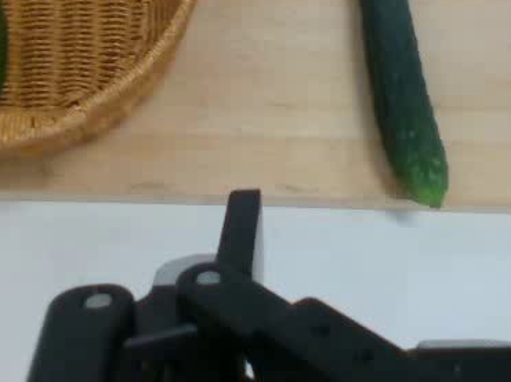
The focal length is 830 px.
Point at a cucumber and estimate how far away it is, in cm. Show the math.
Pixel: (398, 21)
Edges: (360, 24), (410, 14)
Apparent size = √((410 - 360)² + (24 - 14)²) = 51 px
Physical size ≈ 3.8 cm
Depth = focal length · physical size / apparent size = 830 · 3.8 / 51 = 61.8 cm
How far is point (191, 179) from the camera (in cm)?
56.7
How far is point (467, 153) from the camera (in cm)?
57.7
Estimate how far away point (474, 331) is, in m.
0.531
